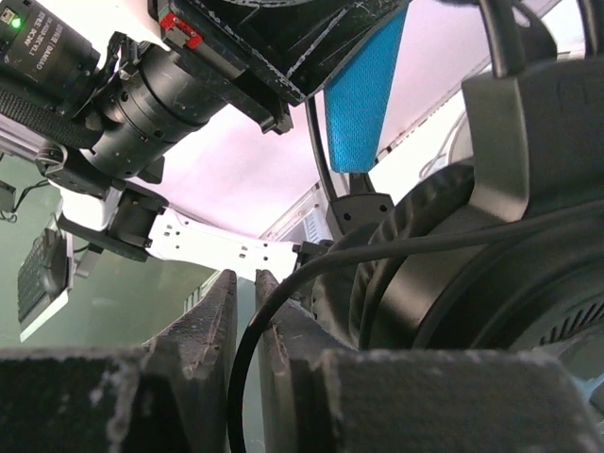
Prompt: The ear cup at [439, 195] should sit in the middle of the final image. Trimming is not allowed, only adding canvas: which side, left or right?
Response: right

Prompt: To shift a digital zoom from framing the ear cup at [439, 195] to framing the small all-black headphones at [539, 290], which horizontal direction must the view pan in the image, right or left?
Response: right

Prompt: After rotating the image 180 degrees, would the ear cup at [439, 195] be shown lower than the small all-black headphones at [539, 290]?
Response: yes

